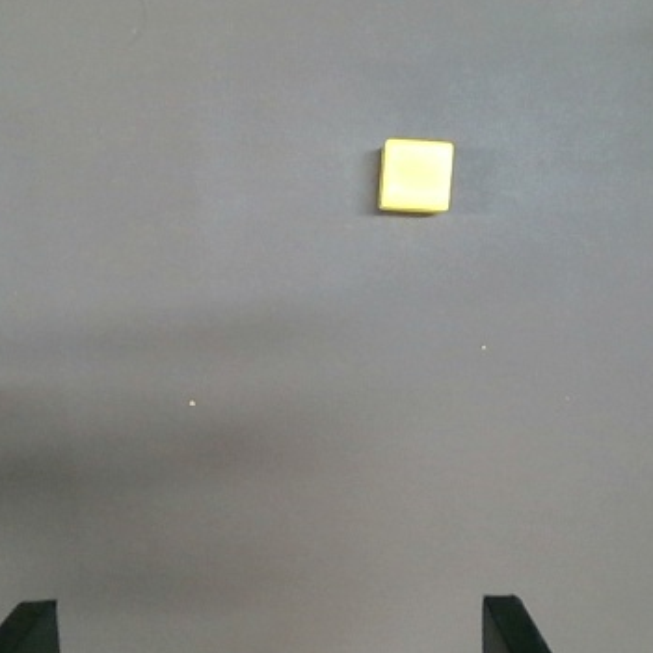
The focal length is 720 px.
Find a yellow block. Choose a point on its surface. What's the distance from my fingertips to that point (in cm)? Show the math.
Where the fingertips would meet: pixel (271, 611), depth ≈ 16.4 cm
Yellow block: pixel (415, 168), depth ≈ 52.9 cm
Forward = object depth - fingertip depth = 52.9 - 16.4 = 36.5 cm
Right of the fingertips ≈ 8.2 cm
Down from the fingertips ≈ -19.3 cm
Straight-line distance = √(forward² + right² + down²) = √(36.5² + 8.2² + (-19.3)²) = 42.1 cm
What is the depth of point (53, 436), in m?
0.62
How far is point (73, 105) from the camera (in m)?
0.57
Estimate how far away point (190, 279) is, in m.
0.59
